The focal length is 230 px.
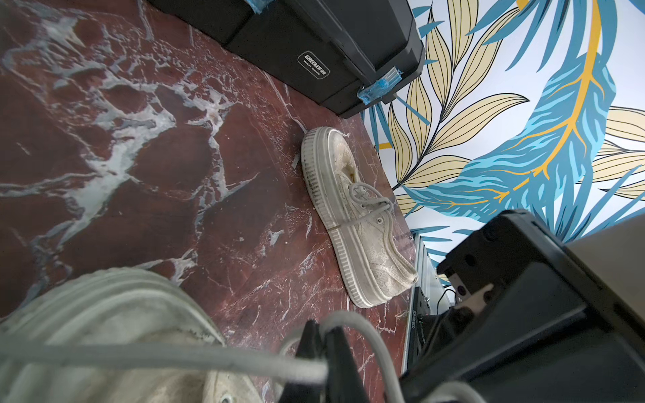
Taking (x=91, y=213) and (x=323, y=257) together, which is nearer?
(x=91, y=213)

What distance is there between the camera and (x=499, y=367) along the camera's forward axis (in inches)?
3.10

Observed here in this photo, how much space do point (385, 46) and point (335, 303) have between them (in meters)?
0.334

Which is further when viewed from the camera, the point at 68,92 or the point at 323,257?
the point at 323,257

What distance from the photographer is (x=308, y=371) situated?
0.066 metres

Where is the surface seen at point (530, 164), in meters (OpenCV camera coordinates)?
(0.503, -0.083, 0.541)

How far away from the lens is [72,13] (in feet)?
0.502

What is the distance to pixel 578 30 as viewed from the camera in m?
0.435

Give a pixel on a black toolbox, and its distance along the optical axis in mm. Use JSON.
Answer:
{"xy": [313, 45], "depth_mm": 278}

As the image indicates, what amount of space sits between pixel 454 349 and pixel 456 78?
62.8 centimetres

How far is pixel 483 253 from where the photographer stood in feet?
0.415

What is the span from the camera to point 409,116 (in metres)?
0.615

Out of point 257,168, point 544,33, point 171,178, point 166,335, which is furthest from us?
point 544,33

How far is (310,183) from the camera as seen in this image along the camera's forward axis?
11.93 inches

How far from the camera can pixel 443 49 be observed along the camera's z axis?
0.531 meters

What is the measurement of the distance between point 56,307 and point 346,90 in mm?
396

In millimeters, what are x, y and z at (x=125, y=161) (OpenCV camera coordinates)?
(-133, -25, 153)

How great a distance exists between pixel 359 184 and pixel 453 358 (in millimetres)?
234
